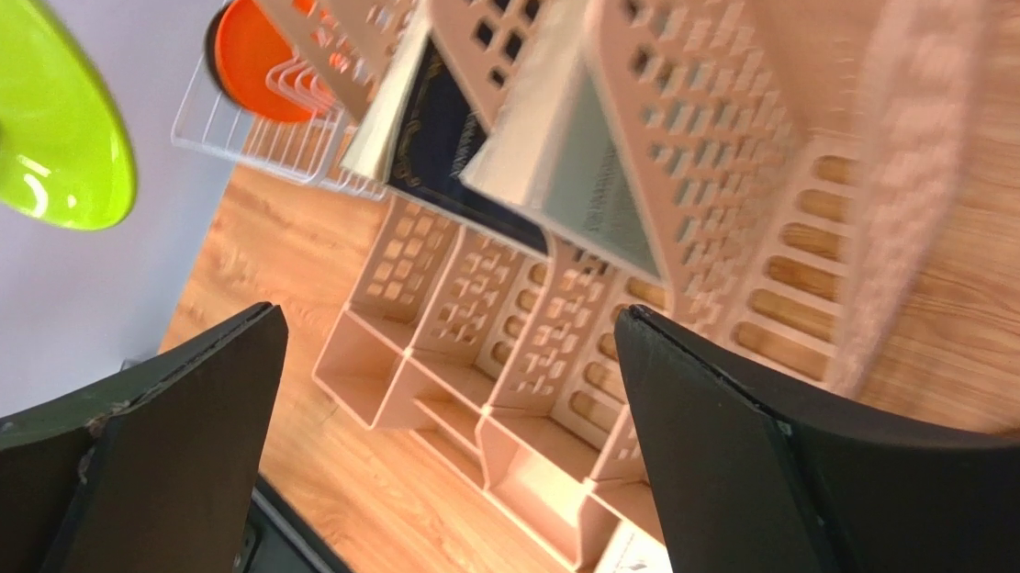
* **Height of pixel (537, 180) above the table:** 20.0 centimeters.
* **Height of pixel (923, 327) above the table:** 0.0 centimeters.
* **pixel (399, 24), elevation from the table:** 21.7 centimeters.
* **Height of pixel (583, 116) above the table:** 18.6 centimeters.
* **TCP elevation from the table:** 30.2 centimeters.
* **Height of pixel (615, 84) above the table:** 24.3 centimeters.
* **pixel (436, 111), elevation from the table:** 19.4 centimeters.
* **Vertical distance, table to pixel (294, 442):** 0.0 centimeters.
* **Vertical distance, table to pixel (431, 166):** 18.6 centimeters.
